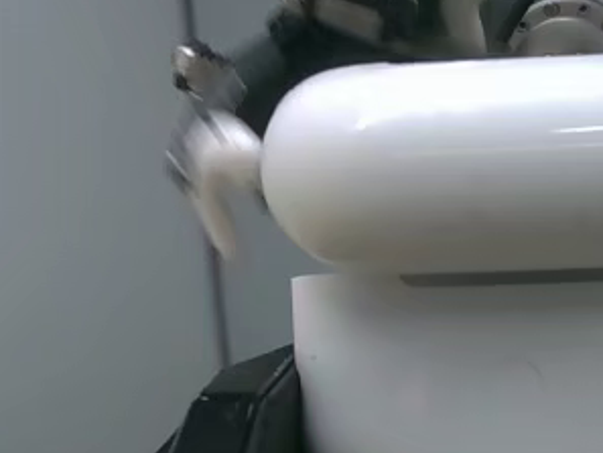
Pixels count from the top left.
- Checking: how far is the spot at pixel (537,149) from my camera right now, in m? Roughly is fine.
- I'd estimate 0.07 m.
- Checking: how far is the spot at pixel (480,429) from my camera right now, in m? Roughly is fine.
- I'd estimate 0.08 m.
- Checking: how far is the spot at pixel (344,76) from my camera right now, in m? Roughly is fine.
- I'd estimate 0.08 m.
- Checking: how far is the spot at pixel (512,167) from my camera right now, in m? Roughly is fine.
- I'd estimate 0.07 m.
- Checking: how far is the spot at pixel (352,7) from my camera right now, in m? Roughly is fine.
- I'd estimate 0.25 m.
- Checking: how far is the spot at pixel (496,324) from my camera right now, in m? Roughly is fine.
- I'd estimate 0.08 m.
